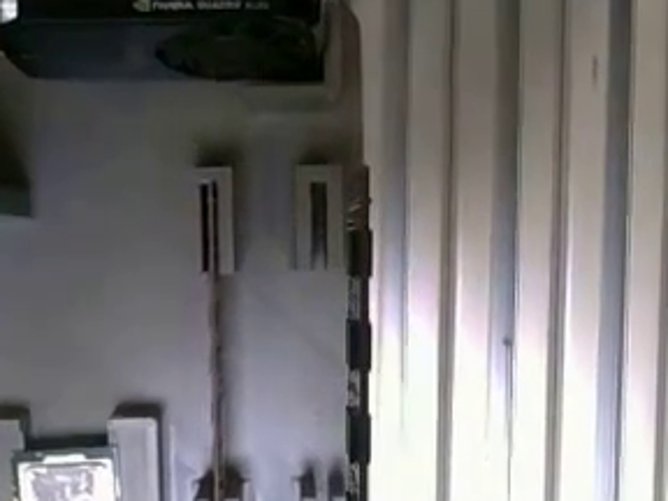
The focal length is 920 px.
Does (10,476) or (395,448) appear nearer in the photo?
(10,476)

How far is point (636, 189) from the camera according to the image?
33.4 centimetres

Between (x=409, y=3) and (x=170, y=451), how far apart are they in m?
0.179

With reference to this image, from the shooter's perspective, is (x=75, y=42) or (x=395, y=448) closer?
(x=75, y=42)

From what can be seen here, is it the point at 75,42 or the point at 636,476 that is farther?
the point at 636,476

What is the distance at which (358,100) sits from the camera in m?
0.322

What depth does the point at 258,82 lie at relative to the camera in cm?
29.2

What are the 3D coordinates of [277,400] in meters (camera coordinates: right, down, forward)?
(-0.020, 0.053, 0.321)

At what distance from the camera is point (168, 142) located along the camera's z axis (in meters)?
0.318

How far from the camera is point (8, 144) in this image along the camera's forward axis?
31.6cm

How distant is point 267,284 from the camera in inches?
12.61

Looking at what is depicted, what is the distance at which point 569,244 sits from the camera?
1.091 ft

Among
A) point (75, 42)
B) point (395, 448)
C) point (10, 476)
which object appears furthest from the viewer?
point (395, 448)

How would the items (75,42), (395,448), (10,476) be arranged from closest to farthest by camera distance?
1. (75,42)
2. (10,476)
3. (395,448)

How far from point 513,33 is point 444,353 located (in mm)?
116

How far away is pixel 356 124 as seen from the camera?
0.322 m

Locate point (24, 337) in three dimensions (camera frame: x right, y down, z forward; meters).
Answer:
(-0.109, 0.031, 0.317)

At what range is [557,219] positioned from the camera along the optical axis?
0.332 m

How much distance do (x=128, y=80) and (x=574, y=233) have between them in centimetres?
16.4

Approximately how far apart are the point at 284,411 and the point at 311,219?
0.069 metres

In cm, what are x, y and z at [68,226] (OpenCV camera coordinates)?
(-9.3, -0.8, 31.7)

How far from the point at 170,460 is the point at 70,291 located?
0.227ft

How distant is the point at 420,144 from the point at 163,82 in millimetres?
93
